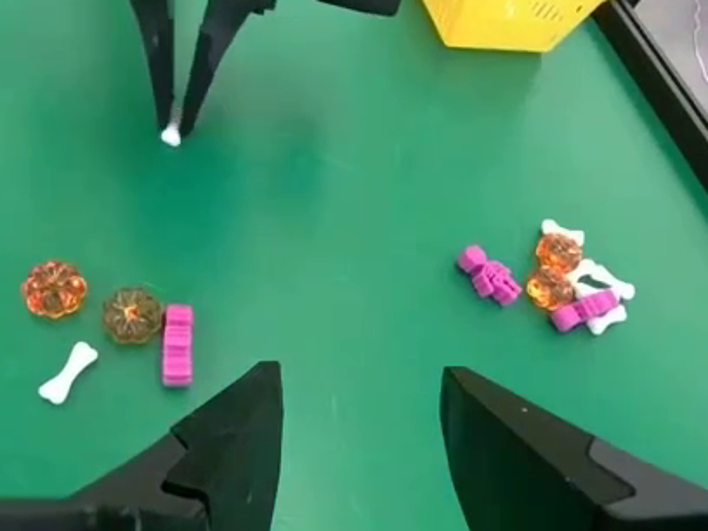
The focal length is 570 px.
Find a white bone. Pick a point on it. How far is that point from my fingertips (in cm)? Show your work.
Where the fingertips would meet: at (369, 387), depth ≈ 10.9 cm
White bone: at (66, 375), depth ≈ 21.5 cm
Ahead = object depth - fingertip depth = 21.5 - 10.9 = 10.6 cm
Right of the fingertips ≈ -10.5 cm
Down from the fingertips ≈ 1.4 cm
Total distance = sqrt(ahead^2 + right^2 + down^2) = sqrt(10.6^2 + (-10.5)^2 + 1.4^2) = 15.0 cm
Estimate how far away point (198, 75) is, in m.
0.284
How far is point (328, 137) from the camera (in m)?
0.320
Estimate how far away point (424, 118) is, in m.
0.348
